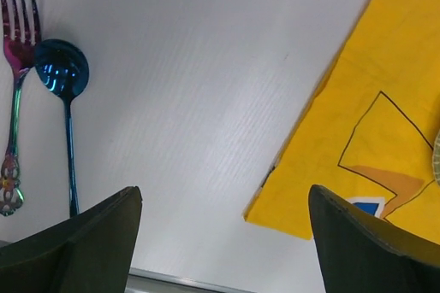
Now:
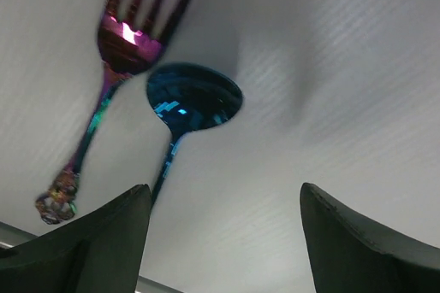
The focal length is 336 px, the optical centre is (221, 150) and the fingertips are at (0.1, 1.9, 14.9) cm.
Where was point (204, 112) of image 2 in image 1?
[76, 78]
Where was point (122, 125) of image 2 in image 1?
[32, 104]
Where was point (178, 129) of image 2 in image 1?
[66, 98]
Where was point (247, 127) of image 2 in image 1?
[108, 79]
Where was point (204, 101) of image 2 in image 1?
[72, 68]
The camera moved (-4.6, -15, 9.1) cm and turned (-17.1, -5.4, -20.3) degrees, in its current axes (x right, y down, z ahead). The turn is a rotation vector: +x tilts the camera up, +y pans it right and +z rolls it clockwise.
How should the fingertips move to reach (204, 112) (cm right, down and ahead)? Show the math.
Match in image 1: (76, 78)
Lens distortion: small
With the camera's turn undone = (76, 78) rotated by (17.1, 5.4, 20.3) degrees = (150, -79)
Shift in y = -79 − 112 = -191 px
Pixels from centre = -79 − 150 = -229 px
Depth = (focal length × move down − pixels from centre × move ahead) ÷ shift = (336 × (-15) − (-229) × 9.1) ÷ (-191) = (-5040 − (-2083.9)) ÷ (-191) = -2956.1 ÷ (-191) = 15.5 cm
Right of the camera = (x − centre x) × depth ÷ focal length = (204 − 221) × 15.5 ÷ 336 = -0.8 cm
Down from the camera = (y − centre y) × depth ÷ focal length = (112 − 150) × 15.5 ÷ 336 = -1.8 cm
From the fingertips = (right, down, depth) − fingertips = (-0.8, -1.8, 15.5) − (0.1, 1.9, 14.9) = (-0.9, -3.7, 0.6) cm
Is that point where the fingertips would close? no
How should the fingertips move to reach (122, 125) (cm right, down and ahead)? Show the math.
Match in image 1: (32, 104)
Lens distortion: small
With the camera's turn undone = (32, 104) rotated by (17.1, 5.4, 20.3) degrees = (99, -64)
Shift in y = -64 − 125 = -189 px
Pixels from centre = -64 − 150 = -214 px
Depth = (focal length × move down − pixels from centre × move ahead) ÷ shift = (336 × (-15) − (-214) × 9.1) ÷ (-189) = (-5040 − (-1947.4)) ÷ (-189) = -3092.6 ÷ (-189) = 16.4 cm
Right of the camera = (x − centre x) × depth ÷ focal length = (122 − 221) × 16.4 ÷ 336 = -4.8 cm
Down from the camera = (y − centre y) × depth ÷ focal length = (125 − 150) × 16.4 ÷ 336 = -1.2 cm
From the fingertips = (right, down, depth) − fingertips = (-4.8, -1.2, 16.4) − (0.1, 1.9, 14.9) = (-4.9, -3.1, 1.5) cm
Is that point where the fingertips would close? no
